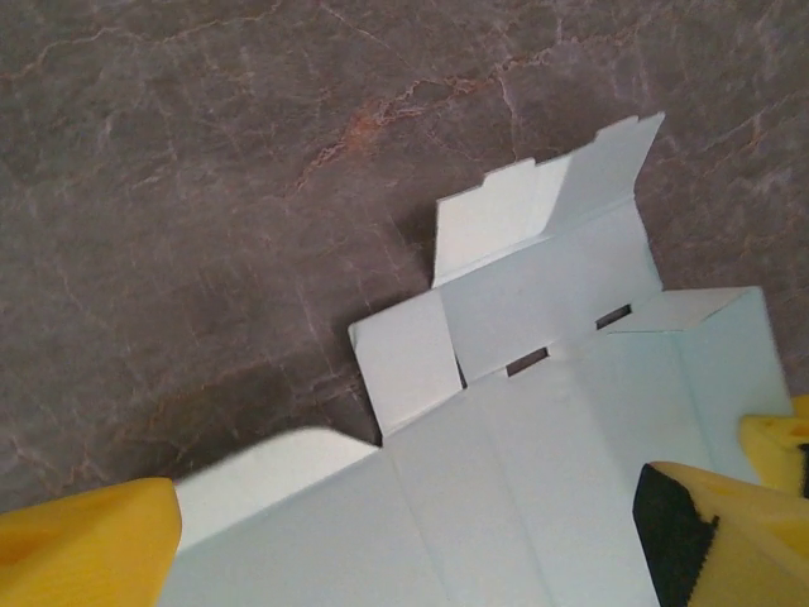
end effector advance needed to reach the paper box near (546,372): 10.3 cm
the paper box left-right relation to gripper: Right
